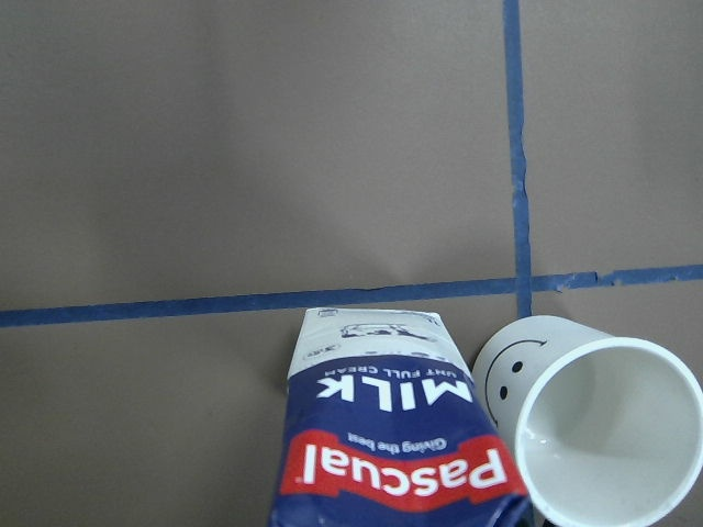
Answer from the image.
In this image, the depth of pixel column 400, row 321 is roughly 24.1cm.
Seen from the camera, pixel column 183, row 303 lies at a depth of 30.3cm.
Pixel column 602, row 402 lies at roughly 29.4cm from the camera.
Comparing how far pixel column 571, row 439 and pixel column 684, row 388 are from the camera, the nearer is pixel column 684, row 388.
